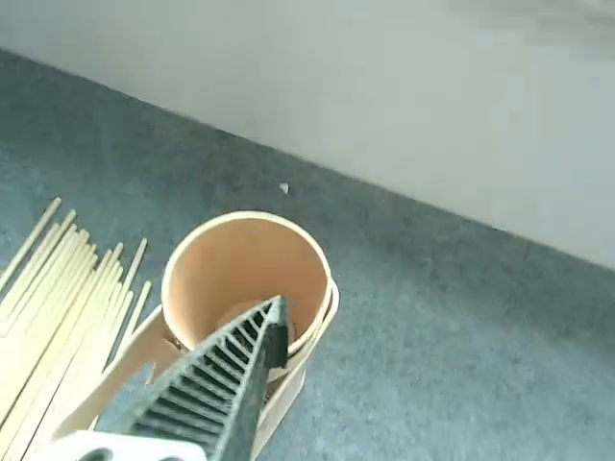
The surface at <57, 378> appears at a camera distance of 345 mm.
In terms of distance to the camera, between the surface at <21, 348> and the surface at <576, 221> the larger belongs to the surface at <576, 221>.
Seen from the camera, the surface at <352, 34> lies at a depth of 343 mm.
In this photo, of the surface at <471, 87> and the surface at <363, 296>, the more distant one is the surface at <363, 296>.
